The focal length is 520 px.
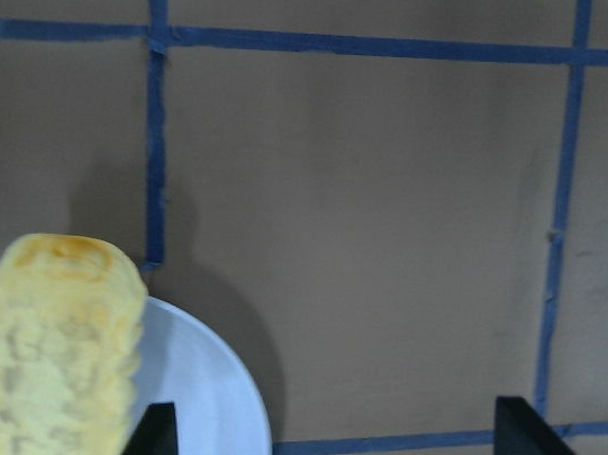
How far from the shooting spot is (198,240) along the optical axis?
0.944 feet

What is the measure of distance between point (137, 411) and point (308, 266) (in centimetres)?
12.6

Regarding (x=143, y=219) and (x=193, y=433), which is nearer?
(x=143, y=219)

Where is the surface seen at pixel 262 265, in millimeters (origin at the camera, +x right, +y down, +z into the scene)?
(-24, 22, 296)

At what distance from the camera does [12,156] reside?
0.870 ft

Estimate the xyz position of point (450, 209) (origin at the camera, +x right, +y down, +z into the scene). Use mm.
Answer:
(86, -11, 310)

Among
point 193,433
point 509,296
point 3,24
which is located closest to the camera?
point 3,24

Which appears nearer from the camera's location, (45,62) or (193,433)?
(45,62)

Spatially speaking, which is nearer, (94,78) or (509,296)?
(94,78)

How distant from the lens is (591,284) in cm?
33.4

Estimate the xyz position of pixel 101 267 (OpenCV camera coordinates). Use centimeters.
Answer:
(-8.8, 1.8, 22.6)

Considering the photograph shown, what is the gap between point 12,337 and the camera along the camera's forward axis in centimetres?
21.9

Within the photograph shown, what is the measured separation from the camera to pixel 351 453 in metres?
0.324

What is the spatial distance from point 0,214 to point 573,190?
327 millimetres

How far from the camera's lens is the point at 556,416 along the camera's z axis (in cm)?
34.5

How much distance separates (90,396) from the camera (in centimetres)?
23.2

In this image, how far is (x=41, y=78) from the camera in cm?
26.1

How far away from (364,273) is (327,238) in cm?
3.1

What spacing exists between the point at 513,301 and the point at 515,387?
0.187 feet

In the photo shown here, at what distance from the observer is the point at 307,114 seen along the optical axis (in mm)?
287

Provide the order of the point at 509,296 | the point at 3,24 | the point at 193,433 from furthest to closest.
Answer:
the point at 509,296, the point at 193,433, the point at 3,24

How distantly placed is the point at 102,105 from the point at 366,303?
0.183 m

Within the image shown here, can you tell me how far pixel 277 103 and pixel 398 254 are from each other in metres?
0.112
